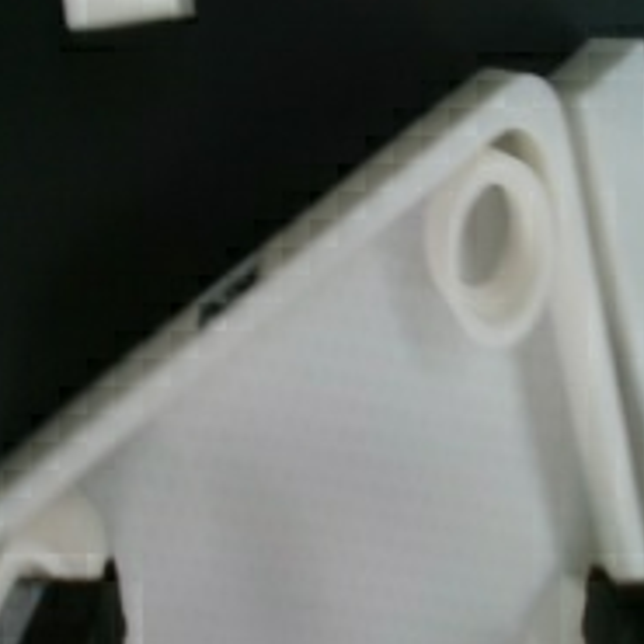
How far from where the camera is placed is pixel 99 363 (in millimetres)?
195

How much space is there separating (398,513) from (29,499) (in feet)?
0.42

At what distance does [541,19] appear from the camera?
0.608 feet

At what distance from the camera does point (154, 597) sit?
20.8 centimetres

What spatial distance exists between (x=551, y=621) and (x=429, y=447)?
0.07 m

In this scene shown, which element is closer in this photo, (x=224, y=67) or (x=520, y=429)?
(x=224, y=67)

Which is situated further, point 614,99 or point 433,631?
point 433,631

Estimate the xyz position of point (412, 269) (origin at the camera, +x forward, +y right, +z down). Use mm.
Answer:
(195, 32, -10)

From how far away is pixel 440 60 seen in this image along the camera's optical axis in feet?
0.61

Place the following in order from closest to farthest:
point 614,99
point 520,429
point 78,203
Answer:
point 614,99
point 78,203
point 520,429

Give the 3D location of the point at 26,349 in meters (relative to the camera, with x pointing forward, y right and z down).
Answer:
(0.192, -0.104, 0.005)

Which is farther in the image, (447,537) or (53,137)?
(447,537)

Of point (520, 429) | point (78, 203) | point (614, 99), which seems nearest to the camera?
point (614, 99)

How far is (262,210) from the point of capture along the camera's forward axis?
19.0cm

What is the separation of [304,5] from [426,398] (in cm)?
8.9

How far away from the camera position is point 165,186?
18.7 centimetres

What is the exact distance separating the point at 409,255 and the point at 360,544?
0.07 m

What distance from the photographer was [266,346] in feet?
0.64

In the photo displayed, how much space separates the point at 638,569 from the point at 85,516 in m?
0.20

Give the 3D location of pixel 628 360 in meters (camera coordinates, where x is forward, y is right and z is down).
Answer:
(0.179, 0.098, 0.007)

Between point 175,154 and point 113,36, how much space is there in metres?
0.03

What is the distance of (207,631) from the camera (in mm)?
211

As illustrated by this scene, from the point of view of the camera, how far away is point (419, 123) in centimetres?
18.7
